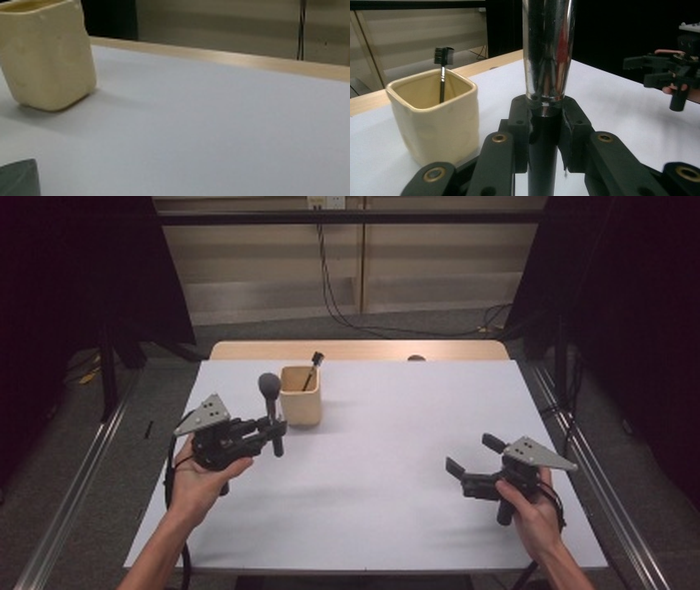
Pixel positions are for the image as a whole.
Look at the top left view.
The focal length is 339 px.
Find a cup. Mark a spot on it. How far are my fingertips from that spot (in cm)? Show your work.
Where the fingertips would meet: at (198, 168), depth ≈ 11.2 cm
Cup: at (44, 52), depth ≈ 33.5 cm
Ahead = object depth − fingertip depth = 33.5 − 11.2 = 22.3 cm
Right of the fingertips ≈ -13.6 cm
Down from the fingertips ≈ -10.3 cm
Straight-line distance = √(ahead² + right² + down²) = √(22.3² + (-13.6)² + (-10.3)²) = 28.1 cm
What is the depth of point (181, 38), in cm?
169.6
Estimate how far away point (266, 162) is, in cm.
26.9
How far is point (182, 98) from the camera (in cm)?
37.7
